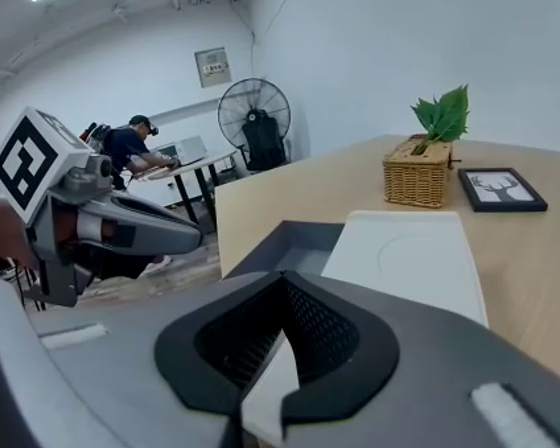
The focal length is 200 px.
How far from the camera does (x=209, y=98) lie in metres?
2.556

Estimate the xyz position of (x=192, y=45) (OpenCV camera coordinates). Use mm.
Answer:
(-1405, -2618, 2122)

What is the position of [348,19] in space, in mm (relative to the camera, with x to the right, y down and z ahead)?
(424, -1228, 775)

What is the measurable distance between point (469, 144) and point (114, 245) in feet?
3.296

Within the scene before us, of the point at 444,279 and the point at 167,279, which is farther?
the point at 167,279

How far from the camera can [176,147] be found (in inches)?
68.13

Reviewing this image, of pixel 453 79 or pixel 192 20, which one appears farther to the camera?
pixel 192 20

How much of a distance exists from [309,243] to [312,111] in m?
1.735

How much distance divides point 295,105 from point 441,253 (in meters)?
2.189

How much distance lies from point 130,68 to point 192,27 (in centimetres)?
116.3

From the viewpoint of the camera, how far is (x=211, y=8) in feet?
6.298

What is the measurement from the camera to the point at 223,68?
242.4cm

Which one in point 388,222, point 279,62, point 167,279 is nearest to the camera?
point 388,222

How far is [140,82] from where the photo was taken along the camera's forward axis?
6.993 ft

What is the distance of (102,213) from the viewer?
12.3cm

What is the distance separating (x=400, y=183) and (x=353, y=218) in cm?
19.5

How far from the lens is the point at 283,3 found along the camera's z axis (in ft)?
3.970

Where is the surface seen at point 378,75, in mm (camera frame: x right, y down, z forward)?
(564, -807, 844)

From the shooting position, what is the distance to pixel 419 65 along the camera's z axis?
60.4cm

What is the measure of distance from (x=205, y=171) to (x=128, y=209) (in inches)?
100.92

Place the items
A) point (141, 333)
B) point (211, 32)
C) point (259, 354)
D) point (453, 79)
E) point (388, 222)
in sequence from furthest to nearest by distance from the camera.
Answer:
point (211, 32), point (453, 79), point (388, 222), point (259, 354), point (141, 333)

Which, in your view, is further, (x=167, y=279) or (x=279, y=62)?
(x=279, y=62)

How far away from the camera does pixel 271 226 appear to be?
1.453 ft
